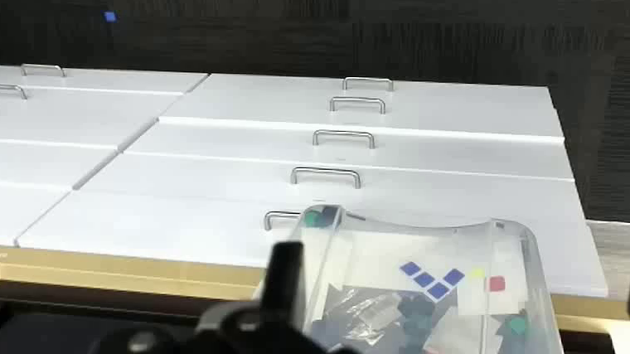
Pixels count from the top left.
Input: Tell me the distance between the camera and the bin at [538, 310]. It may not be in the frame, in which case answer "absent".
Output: Around 466 mm
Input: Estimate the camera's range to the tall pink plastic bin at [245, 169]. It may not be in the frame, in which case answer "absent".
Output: absent
